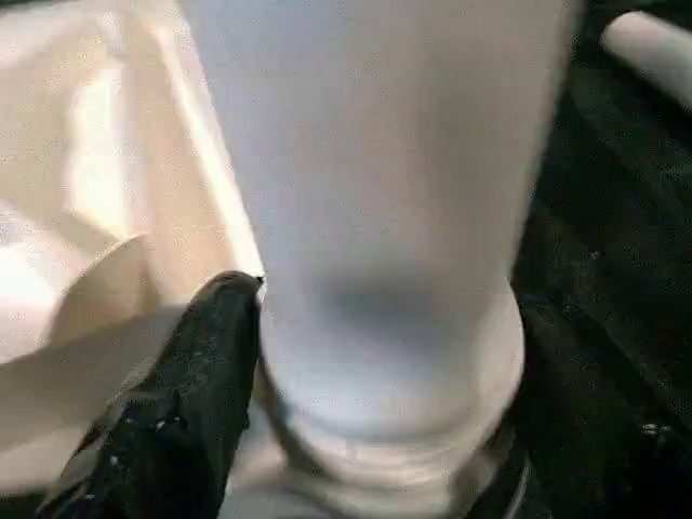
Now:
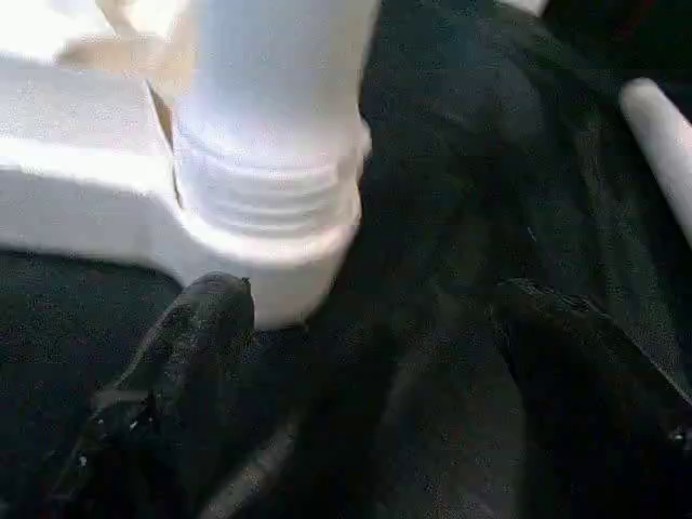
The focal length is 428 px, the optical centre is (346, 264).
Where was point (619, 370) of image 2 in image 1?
on the gripper
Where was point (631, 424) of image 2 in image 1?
on the gripper
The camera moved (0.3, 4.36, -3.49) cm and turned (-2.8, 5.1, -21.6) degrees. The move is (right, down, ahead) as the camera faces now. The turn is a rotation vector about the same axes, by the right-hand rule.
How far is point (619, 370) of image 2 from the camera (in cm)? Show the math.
In image 1: it moves with the camera, so can't triangulate
Estimated depth ~ 7.0 cm
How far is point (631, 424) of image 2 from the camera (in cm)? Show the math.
In image 1: it moves with the camera, so can't triangulate
Estimated depth ~ 6.5 cm
